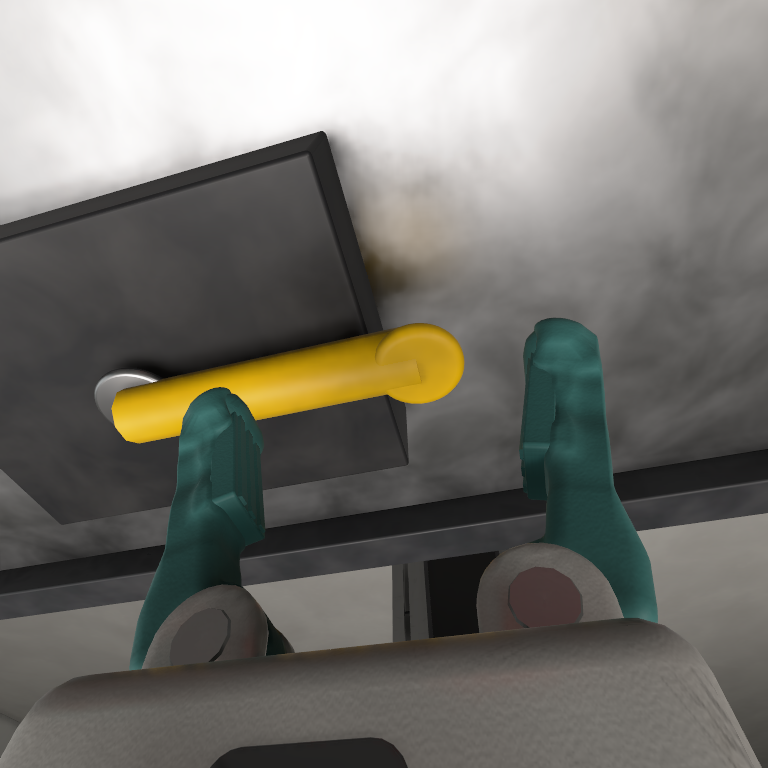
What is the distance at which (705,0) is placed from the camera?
0.559 feet

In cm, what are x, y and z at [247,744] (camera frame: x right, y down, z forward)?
(-1.3, 3.3, 4.2)

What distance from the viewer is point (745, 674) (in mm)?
2178

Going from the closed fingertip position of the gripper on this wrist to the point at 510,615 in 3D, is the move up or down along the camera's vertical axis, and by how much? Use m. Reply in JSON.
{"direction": "down", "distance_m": 0.030}

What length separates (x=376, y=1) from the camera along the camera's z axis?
171 mm

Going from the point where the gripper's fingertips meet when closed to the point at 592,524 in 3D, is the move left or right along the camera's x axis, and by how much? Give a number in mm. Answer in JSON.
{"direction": "right", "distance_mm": 32}

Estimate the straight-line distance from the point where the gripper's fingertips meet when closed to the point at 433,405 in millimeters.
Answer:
167

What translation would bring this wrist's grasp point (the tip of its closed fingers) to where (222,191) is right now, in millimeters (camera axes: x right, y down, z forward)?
(-58, -70, 41)

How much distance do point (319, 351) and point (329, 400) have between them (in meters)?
0.020

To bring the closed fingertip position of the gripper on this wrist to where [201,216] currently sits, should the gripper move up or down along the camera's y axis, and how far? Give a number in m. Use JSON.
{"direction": "up", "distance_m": 0.063}

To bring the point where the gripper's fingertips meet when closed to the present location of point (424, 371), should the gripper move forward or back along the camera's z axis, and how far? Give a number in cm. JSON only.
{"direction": "forward", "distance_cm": 5.3}

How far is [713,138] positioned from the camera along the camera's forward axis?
0.648ft

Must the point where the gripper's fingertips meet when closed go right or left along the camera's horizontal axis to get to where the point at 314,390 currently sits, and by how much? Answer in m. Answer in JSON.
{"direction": "left", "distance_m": 0.027}

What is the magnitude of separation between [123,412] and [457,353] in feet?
0.461

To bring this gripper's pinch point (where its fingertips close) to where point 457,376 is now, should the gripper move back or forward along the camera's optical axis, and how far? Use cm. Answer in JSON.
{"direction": "forward", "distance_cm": 5.5}

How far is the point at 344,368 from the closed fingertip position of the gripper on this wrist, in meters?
0.056

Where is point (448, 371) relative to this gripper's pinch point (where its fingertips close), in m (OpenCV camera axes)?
(0.025, -0.005, 0.053)

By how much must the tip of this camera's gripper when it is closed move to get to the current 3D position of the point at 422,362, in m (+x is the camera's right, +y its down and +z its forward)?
(0.015, -0.009, 0.051)

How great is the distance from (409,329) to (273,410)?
6.6cm

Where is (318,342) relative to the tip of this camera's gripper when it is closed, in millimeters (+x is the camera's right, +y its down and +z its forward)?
(-29, -19, 78)
